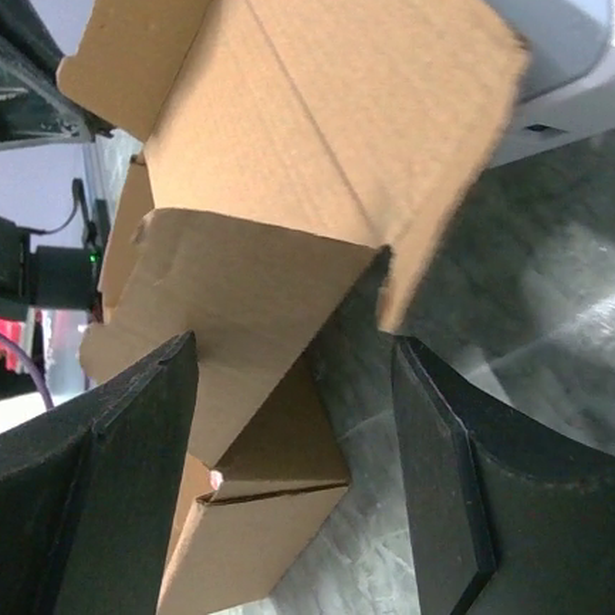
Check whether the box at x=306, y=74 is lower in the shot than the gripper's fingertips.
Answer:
nope
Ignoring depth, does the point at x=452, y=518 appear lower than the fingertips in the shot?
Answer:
yep
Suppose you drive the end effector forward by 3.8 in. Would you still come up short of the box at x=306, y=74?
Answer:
nope
